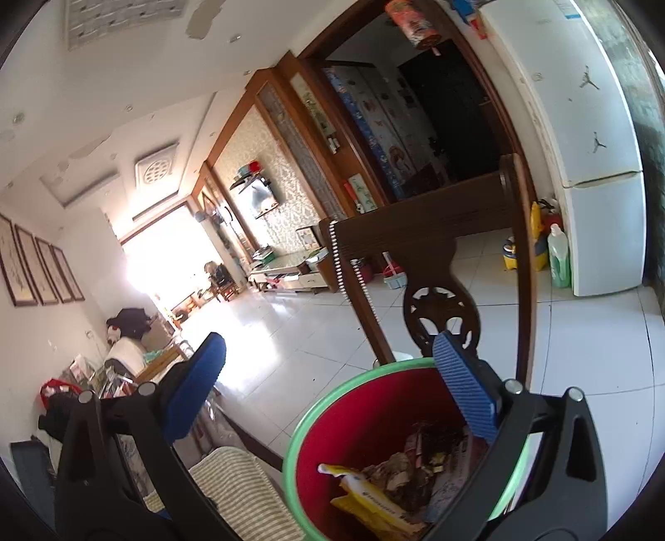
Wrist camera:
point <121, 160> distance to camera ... 1958 mm
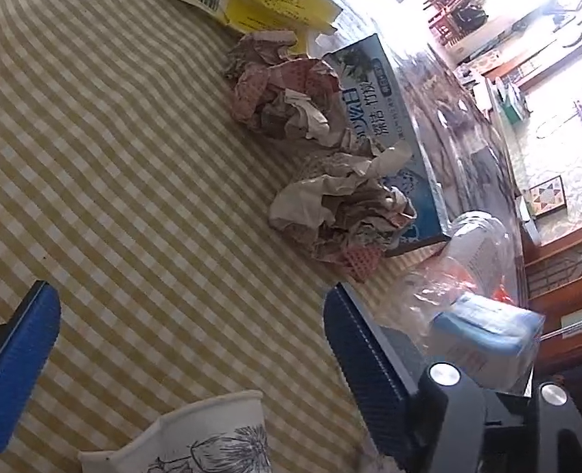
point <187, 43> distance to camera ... 219 mm
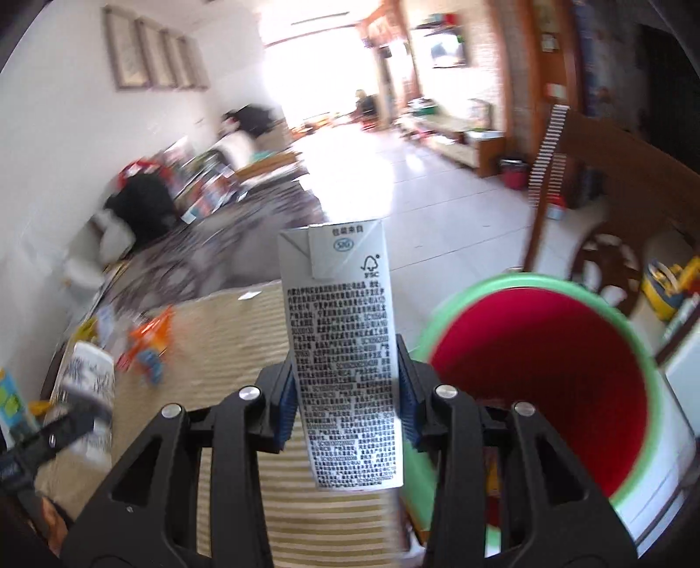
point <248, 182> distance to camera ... 1951 mm
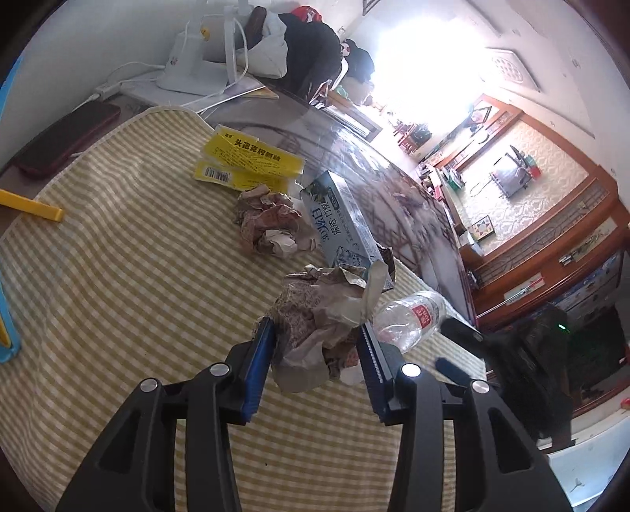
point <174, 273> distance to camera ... 169 mm
